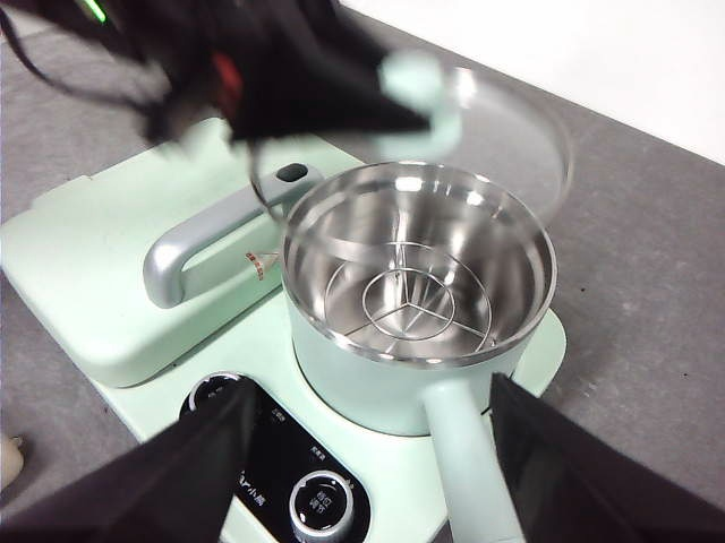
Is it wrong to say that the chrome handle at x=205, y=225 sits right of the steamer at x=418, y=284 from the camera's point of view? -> Yes.
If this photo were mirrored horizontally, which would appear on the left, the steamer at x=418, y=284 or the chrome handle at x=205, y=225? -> The steamer.
